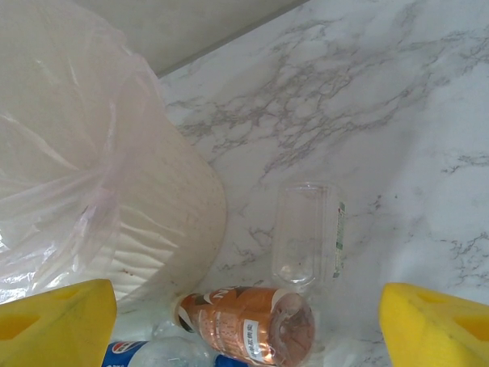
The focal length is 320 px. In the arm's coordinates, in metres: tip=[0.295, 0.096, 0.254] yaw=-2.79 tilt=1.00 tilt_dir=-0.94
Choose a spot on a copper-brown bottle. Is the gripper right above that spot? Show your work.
Copper-brown bottle: pixel (246, 319)
Spot straight below the gripper: (357, 336)
Offset right in the image ≈ -0.063 m
Offset up in the image ≈ 0.007 m
Image right, in the arm's axes = (cos(yaw), sin(yaw)) = (cos(-2.79), sin(-2.79)) = (-0.939, -0.344)
Image up, in the arm's axes = (-sin(yaw), cos(yaw)) = (0.344, -0.939)
Move = offset right · image right + offset up · image up = -0.063 · (-0.939, -0.344) + 0.007 · (0.344, -0.939) = (0.062, 0.015) m
New position = tip + move = (0.295, 0.096) + (0.062, 0.015) = (0.357, 0.111) m
Distance to move = √(0.062² + 0.015²) = 0.064 m
Lined up (within 0.02 m)? 0.064 ≥ 0.02, so no
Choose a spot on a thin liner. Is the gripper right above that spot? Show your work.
Thin liner: pixel (61, 100)
Spot straight below the gripper: (357, 336)
Offset right in the image ≈ -0.084 m
Offset up in the image ≈ 0.087 m
Image right, in the arm's axes = (cos(yaw), sin(yaw)) = (cos(-2.79), sin(-2.79)) = (-0.939, -0.344)
Image up, in the arm's axes = (-sin(yaw), cos(yaw)) = (0.344, -0.939)
Move = offset right · image right + offset up · image up = -0.084 · (-0.939, -0.344) + 0.087 · (0.344, -0.939) = (0.109, -0.053) m
New position = tip + move = (0.295, 0.096) + (0.109, -0.053) = (0.404, 0.043) m
Distance to move = √(0.109² + (-0.053)²) = 0.121 m
Lined up (within 0.02 m)? 0.121 ≥ 0.02, so no
